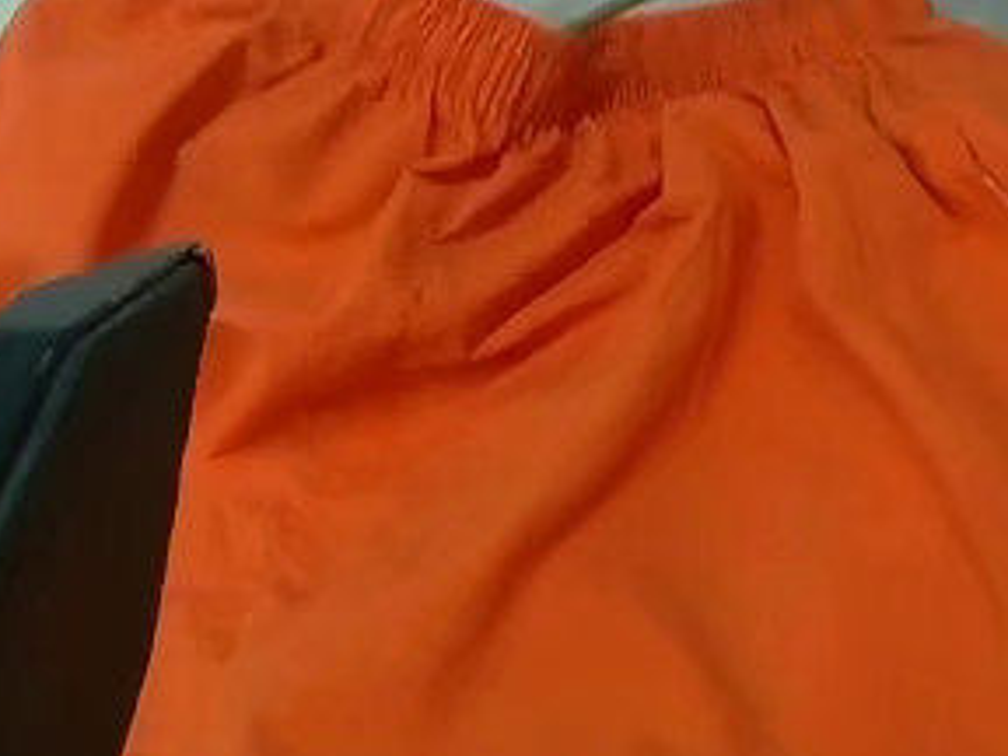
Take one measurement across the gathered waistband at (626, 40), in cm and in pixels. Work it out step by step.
True size ≈ 15.1 cm
Opposite edges: (313, 29), (862, 50)
Size in the image = √((862 − 313)² + (50 − 29)²) = 549 px
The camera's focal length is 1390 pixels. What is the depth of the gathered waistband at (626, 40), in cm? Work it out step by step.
Depth = focal length × true size ÷ size in the image = 1390 × 15.1 ÷ 549 = 38.2 cm
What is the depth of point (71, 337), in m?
0.080
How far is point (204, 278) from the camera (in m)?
0.103
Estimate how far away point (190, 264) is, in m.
0.101
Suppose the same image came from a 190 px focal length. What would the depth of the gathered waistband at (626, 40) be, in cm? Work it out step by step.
Depth = focal length × true size ÷ size in the image = 190 × 15.1 ÷ 549 = 5.2 cm
